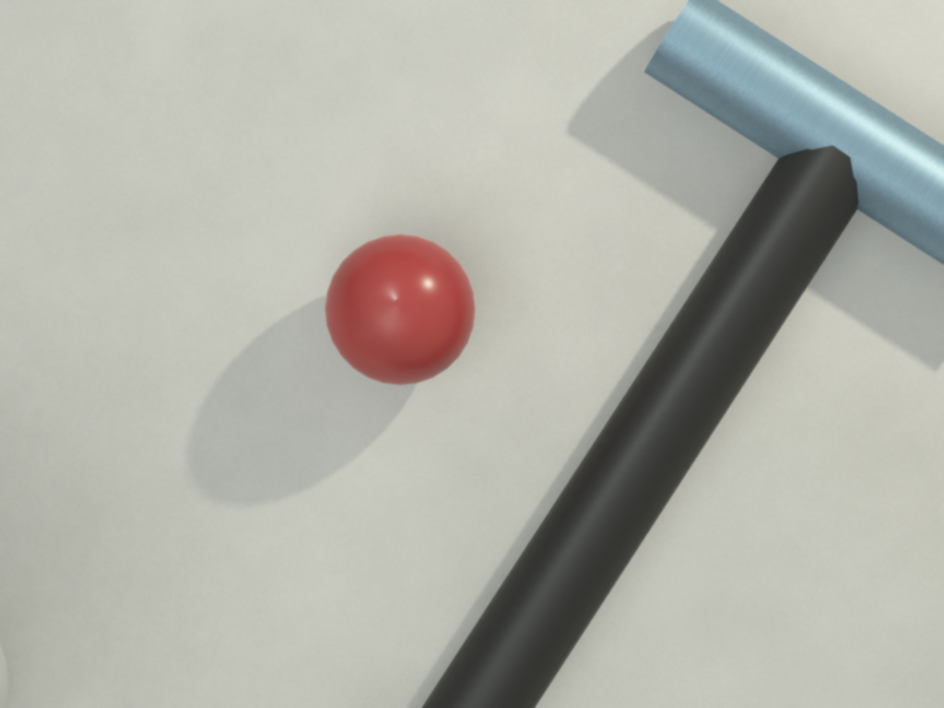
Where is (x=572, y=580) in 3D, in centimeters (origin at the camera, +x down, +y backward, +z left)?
(5.8, -68.9, -2.6)

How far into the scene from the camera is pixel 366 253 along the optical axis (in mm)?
689

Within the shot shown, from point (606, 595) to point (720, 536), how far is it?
0.126 feet

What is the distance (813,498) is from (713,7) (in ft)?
0.438

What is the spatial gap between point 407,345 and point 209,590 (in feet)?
0.297

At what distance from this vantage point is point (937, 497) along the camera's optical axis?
71.6 centimetres

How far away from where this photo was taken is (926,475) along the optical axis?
0.716 meters

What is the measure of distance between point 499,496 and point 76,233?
0.134 m

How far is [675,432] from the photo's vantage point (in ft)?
2.271

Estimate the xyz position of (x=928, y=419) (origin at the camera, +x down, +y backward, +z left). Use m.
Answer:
(0.018, -0.717, -0.123)

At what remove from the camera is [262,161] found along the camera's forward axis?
723 millimetres

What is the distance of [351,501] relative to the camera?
2.349ft

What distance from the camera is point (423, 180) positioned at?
2.370 ft

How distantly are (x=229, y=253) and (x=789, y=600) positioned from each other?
177mm

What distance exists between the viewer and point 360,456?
717 mm

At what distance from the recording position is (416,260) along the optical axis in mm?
685

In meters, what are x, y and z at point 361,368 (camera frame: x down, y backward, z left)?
(0.004, -0.692, 0.029)

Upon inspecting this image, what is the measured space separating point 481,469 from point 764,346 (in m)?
0.083
